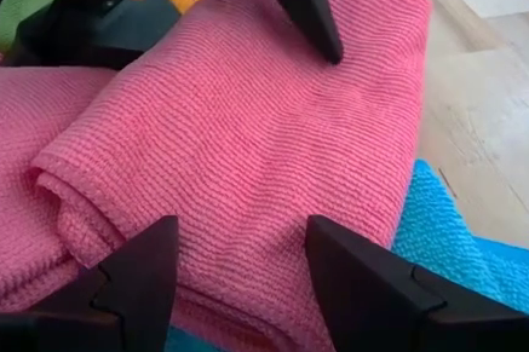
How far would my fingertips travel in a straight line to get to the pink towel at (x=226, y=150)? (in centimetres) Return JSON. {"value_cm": 2.4}
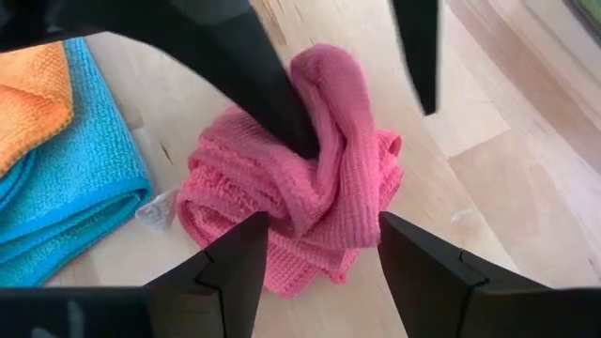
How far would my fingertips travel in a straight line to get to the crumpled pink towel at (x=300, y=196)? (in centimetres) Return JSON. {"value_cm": 2.1}
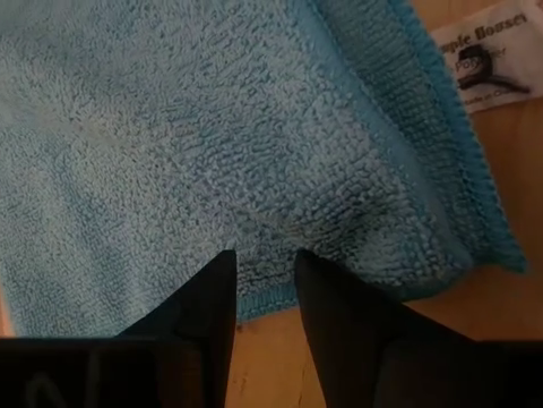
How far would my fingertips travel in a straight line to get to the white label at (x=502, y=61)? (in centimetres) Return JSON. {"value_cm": 7.7}
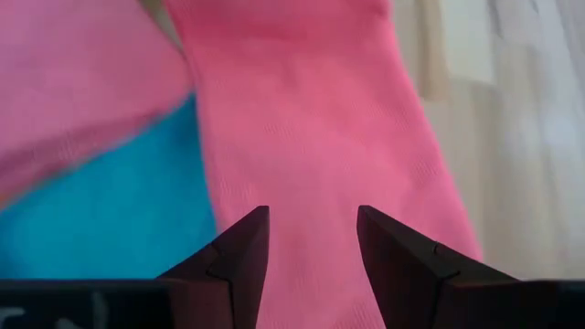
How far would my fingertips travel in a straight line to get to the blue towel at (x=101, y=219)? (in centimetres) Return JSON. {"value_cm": 10.3}
